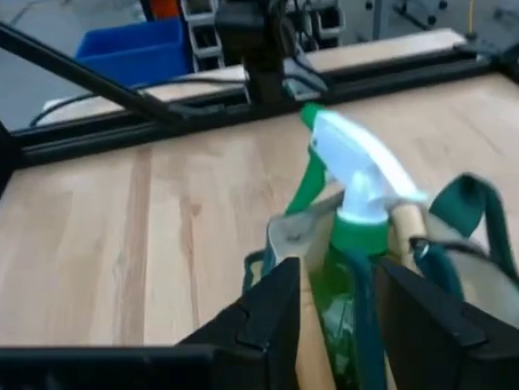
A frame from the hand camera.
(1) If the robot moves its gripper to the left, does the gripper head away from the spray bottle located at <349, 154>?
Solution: yes
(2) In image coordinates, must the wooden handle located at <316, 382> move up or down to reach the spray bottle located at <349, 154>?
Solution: up
